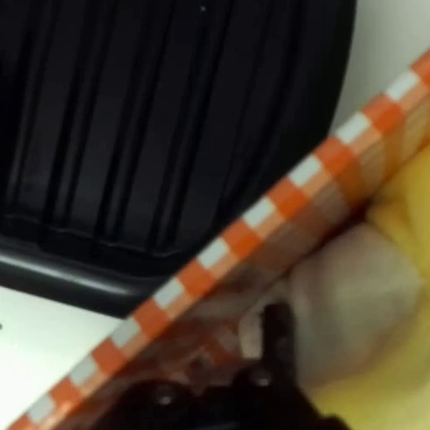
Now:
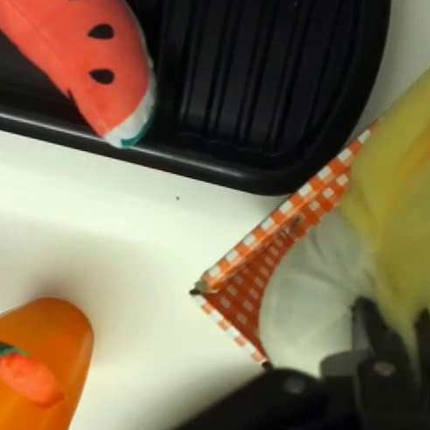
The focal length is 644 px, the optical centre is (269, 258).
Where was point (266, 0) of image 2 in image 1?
[155, 3]
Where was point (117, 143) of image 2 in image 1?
out of view
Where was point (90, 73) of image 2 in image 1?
out of view
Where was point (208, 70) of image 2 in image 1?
[56, 112]
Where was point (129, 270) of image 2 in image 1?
out of view
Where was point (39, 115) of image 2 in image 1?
out of view
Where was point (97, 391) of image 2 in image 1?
out of view
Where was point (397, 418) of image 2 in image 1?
on the gripper
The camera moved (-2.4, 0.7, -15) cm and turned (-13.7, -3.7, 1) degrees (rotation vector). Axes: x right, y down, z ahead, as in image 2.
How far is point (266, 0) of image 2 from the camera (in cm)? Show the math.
Match in image 1: (155, 3)
Lens distortion: small
Corrected for the turn = (155, 3) rotated by (13.7, 3.7, -1) degrees = (179, -192)
Parallax in y = -192 - 0 = -192 px
Pixels from centre = -192 - 258 = -450 px
Depth = (focal length * move down - pixels from centre * move ahead) / parallax = (644 * 0.7 - (-450) * (-15)) / (-192) = (450.8 - 6750) / (-192) = -6299.2 / (-192) = 32.8 cm
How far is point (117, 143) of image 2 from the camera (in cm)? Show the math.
Match in image 1: out of view, so can't triangulate
Depth by eye ~ 31.1 cm
